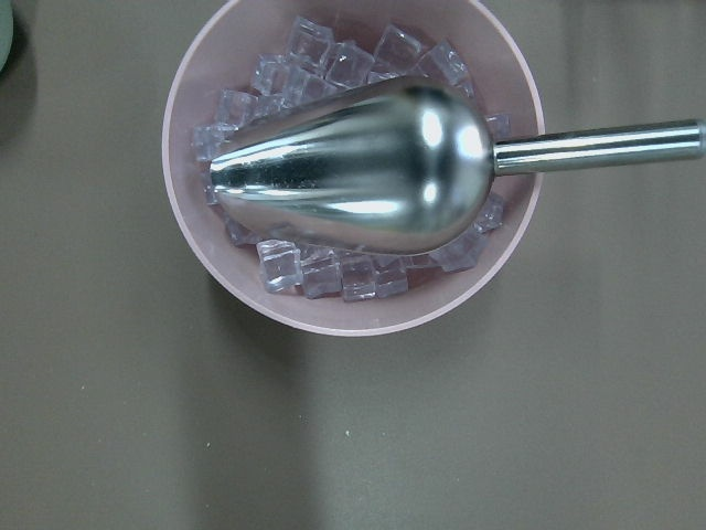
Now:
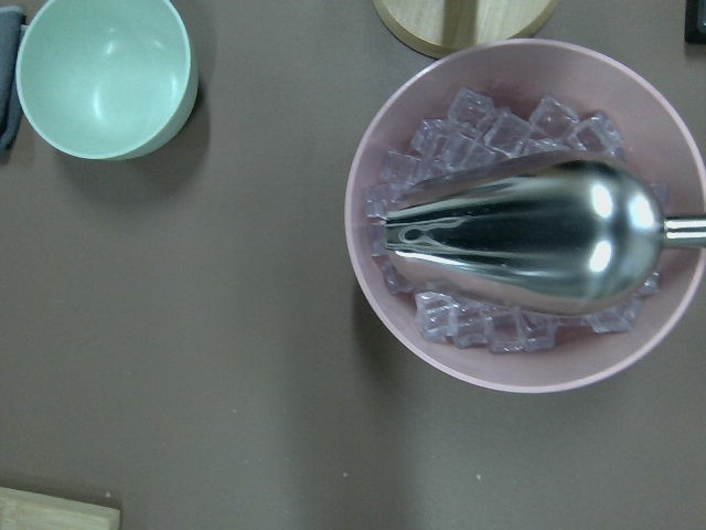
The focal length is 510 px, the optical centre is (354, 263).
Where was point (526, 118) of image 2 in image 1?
[371, 50]
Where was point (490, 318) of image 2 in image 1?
[337, 264]
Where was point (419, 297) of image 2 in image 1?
[260, 246]
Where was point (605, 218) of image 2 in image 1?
[434, 146]
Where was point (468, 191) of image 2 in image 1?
[298, 126]
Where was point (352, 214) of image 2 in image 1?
[174, 156]
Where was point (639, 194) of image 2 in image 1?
[468, 120]
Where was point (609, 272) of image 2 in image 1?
[442, 202]
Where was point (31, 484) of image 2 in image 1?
out of view
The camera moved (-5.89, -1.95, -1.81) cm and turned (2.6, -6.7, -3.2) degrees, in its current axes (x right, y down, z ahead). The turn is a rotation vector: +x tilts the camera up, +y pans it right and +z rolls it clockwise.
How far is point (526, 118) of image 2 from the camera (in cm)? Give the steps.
Same point in image 1: (371, 50)
Lens distortion: small
With the camera's turn undone = (371, 50) rotated by (-2.6, 6.7, 3.2) degrees = (442, 77)
Parallax in x = 442 − 526 = -84 px
Pixels from centre = 442 − 354 = 88 px
Depth = (focal length × move right − pixels from centre × move ahead) ÷ parallax = (510 × (-5.89) − 88 × (-1.81)) ÷ (-84) = (-3003.9 − (-159.28)) ÷ (-84) = -2844.62 ÷ (-84) = 33.9 cm
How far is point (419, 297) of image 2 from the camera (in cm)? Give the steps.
Same point in image 1: (260, 246)
Lens distortion: small
With the camera's turn undone = (260, 246) rotated by (-2.6, 6.7, 3.2) degrees = (321, 266)
Parallax in x = 321 − 419 = -98 px
Pixels from centre = 321 − 354 = -33 px
Depth = (focal length × move right − pixels from centre × move ahead) ÷ parallax = (510 × (-5.89) − (-33) × (-1.81)) ÷ (-98) = (-3003.9 − 59.73) ÷ (-98) = -3063.63 ÷ (-98) = 31.3 cm
